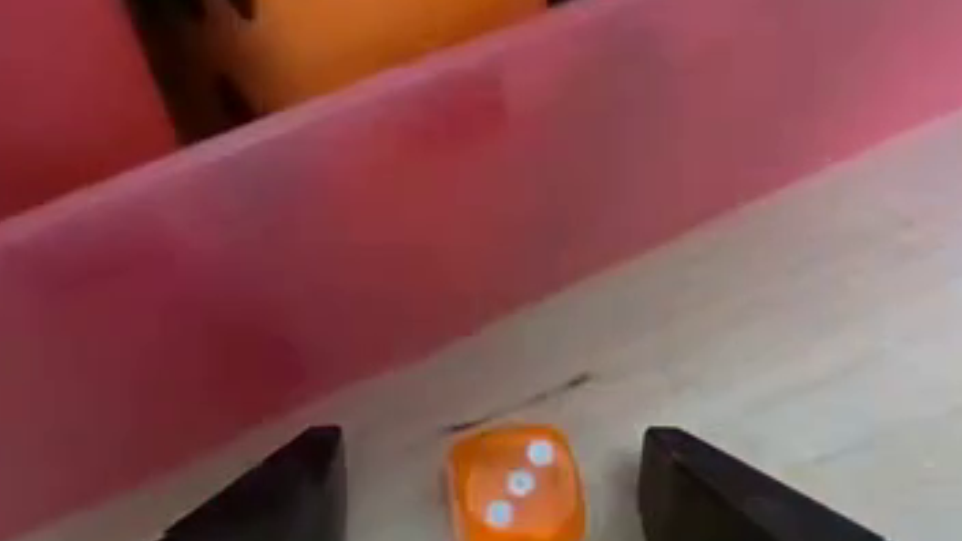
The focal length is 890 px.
**Question:** how far r the fingers from the orange die
**Answer:** I'd put it at 7 mm.

